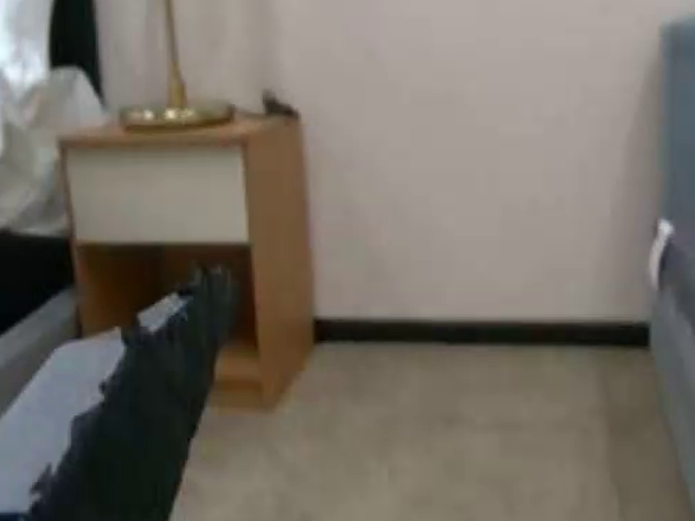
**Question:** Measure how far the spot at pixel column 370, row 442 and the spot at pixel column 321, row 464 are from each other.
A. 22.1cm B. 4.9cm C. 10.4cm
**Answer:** C. 10.4cm

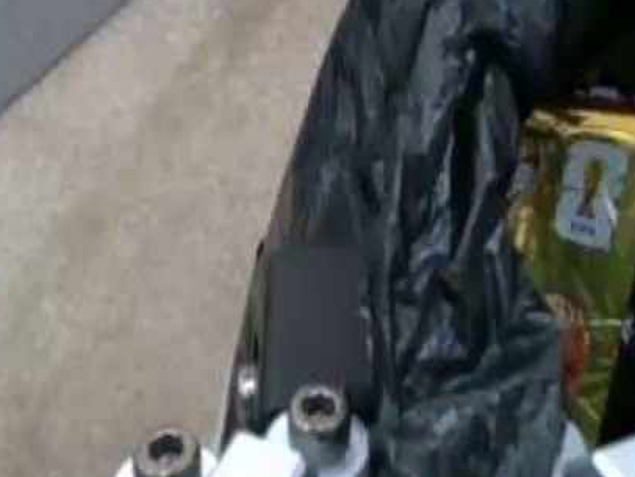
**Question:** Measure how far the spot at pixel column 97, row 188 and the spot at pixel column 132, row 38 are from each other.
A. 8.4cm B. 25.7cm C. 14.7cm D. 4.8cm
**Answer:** C. 14.7cm

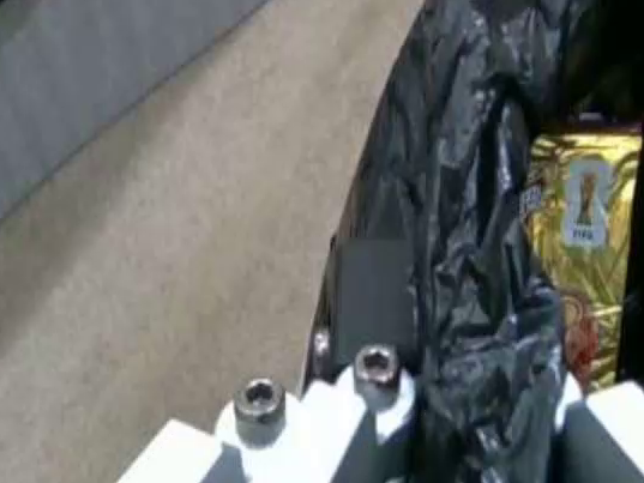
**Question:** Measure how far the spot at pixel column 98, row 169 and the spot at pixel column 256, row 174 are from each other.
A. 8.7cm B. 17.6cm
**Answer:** B. 17.6cm

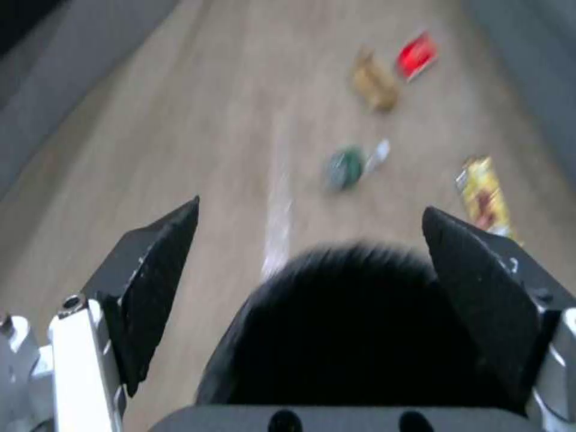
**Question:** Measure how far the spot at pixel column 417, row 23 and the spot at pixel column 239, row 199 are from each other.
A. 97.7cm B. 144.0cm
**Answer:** A. 97.7cm

